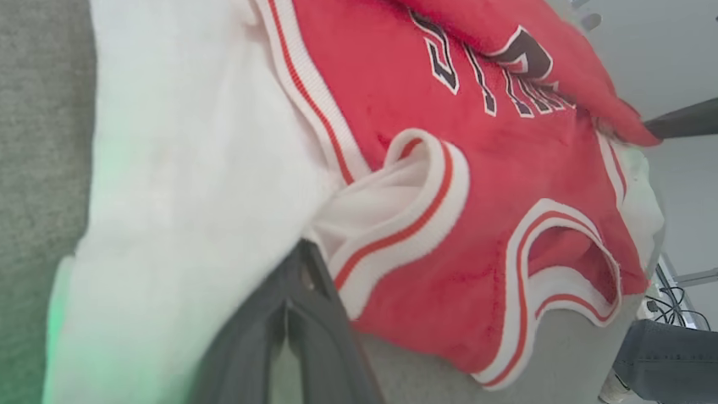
In the depth comparison of the surface at [448, 40] and the surface at [124, 157], the closer one is the surface at [124, 157].
In this photo, of the surface at [22, 109] and the surface at [482, 361], the one closer to the camera is the surface at [22, 109].
Seen from the camera, the surface at [278, 23] lies at a depth of 13 cm.
The camera's distance to the surface at [671, 384] comes out to 93 cm.
Measured from the camera, the surface at [70, 2] is 10 cm away.
A string stretched from the surface at [482, 361] to the surface at [124, 157] would measure 14 cm.
